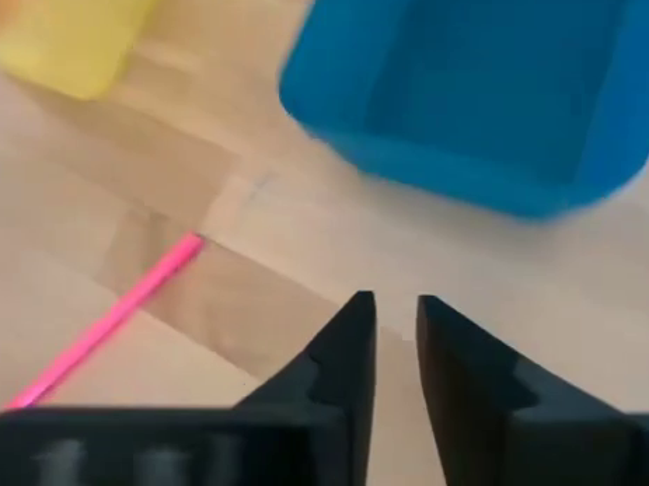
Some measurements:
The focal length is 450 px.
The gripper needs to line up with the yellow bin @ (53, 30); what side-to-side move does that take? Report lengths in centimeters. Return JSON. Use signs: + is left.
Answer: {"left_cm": 16.6}
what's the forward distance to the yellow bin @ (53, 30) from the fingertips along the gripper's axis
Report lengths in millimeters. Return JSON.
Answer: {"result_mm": 155}
